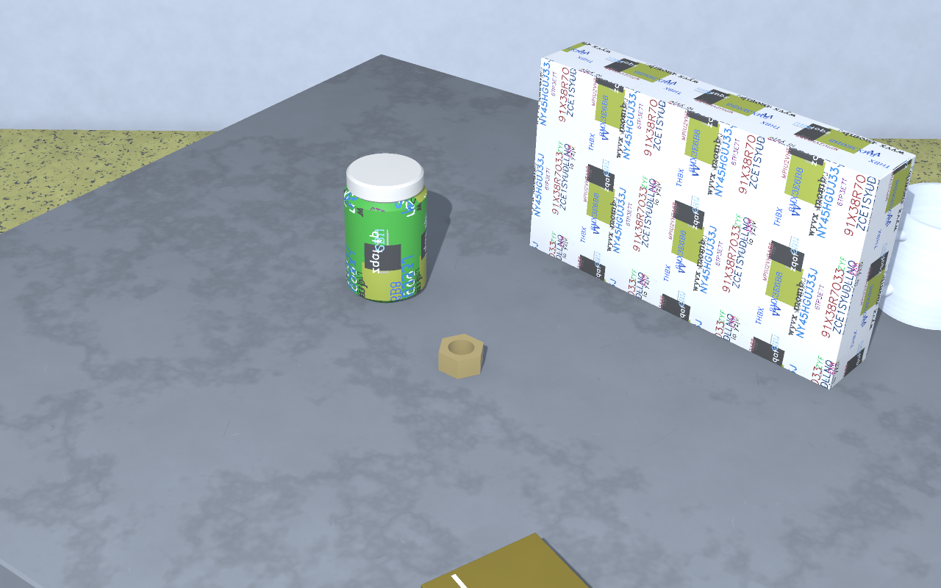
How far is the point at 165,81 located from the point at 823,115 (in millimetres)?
1617

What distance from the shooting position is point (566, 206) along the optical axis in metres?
1.034

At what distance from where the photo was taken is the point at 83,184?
107.51 inches

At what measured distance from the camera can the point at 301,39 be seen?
2.860 meters

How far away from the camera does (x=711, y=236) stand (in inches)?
36.89

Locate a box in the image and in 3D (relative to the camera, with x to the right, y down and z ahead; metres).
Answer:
(717,207), at (0.188, -0.066, 0.923)

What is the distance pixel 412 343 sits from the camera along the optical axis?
95.3 centimetres

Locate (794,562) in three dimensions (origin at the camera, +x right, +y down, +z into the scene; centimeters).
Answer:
(20.4, 16.9, 76.3)

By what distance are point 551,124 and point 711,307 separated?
20.1 centimetres

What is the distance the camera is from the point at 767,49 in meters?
2.910

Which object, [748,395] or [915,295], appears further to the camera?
[915,295]

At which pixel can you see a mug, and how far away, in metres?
(916,261), 0.967 metres

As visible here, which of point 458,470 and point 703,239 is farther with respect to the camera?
point 703,239

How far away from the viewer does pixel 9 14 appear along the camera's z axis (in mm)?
2805

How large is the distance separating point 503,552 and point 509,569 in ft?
0.046

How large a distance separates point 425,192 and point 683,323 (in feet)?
0.773

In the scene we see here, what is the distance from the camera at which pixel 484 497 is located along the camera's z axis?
0.805 meters

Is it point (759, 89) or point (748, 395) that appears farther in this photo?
point (759, 89)

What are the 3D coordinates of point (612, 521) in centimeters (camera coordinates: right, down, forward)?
(9.2, 14.8, 79.0)
